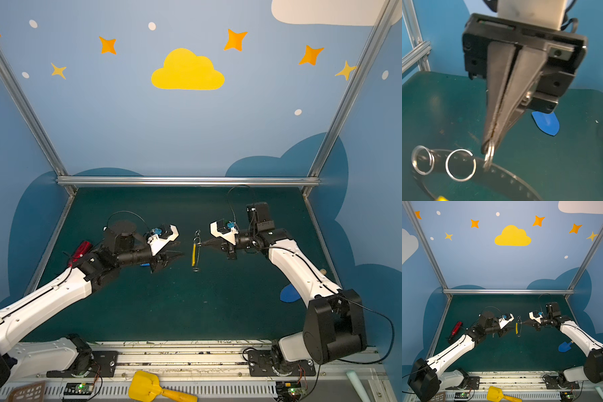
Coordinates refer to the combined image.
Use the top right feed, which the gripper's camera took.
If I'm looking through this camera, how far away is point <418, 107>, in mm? 553 millimeters
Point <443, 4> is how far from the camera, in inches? 25.0 inches
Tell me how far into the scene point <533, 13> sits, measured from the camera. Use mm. 155 millimeters
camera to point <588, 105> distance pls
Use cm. 58.5 centimeters
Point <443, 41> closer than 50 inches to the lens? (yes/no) yes
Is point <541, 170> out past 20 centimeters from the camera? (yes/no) yes
